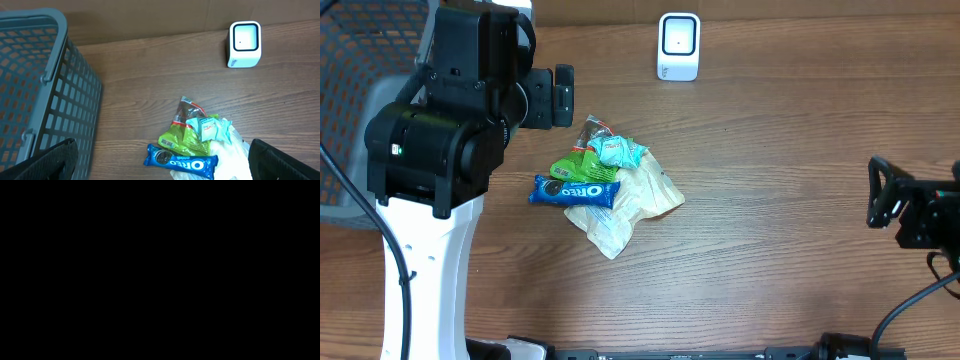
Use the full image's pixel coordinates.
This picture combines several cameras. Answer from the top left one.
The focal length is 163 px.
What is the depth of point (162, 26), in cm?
58.1
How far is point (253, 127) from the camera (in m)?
0.465
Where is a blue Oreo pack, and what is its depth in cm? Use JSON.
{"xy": [181, 162], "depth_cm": 40.4}
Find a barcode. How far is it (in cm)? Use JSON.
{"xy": [166, 143], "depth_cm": 45.5}
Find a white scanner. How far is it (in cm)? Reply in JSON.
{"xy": [244, 43], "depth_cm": 48.4}
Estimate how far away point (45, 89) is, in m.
0.282
